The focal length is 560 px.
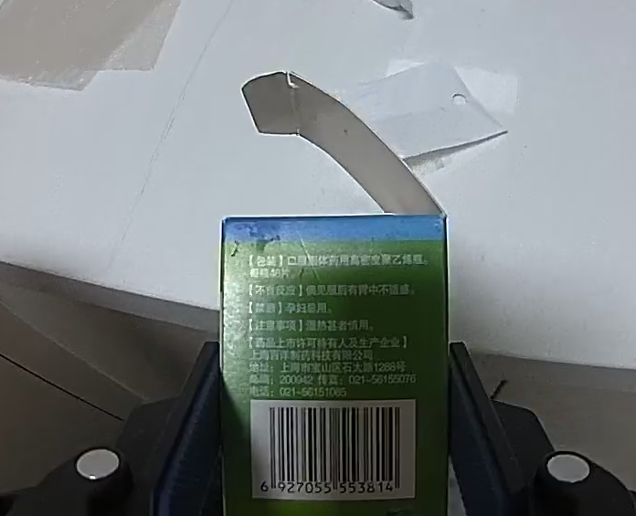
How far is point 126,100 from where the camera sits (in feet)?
1.065

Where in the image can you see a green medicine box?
(335, 348)

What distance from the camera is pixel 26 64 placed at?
361 millimetres

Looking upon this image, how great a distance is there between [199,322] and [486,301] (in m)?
0.135

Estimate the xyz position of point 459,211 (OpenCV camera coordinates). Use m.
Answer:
(0.066, -0.022, 0.258)

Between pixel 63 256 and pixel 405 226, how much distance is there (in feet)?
0.735

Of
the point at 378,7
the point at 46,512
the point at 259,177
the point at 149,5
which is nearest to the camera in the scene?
the point at 46,512

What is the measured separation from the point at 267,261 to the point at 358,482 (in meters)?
0.048

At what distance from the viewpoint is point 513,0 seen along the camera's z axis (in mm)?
323

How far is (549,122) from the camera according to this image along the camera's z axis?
27.4 centimetres

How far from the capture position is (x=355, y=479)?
104mm

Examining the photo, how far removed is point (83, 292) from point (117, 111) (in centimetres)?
11.4

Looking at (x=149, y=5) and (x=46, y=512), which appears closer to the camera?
(x=46, y=512)

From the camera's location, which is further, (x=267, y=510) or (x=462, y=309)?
(x=462, y=309)

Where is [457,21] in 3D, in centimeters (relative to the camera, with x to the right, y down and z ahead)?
(8.6, -14.5, 31.9)

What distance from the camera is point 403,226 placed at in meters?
0.113

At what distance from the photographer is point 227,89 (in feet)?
1.032

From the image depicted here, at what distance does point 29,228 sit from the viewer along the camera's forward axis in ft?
0.949
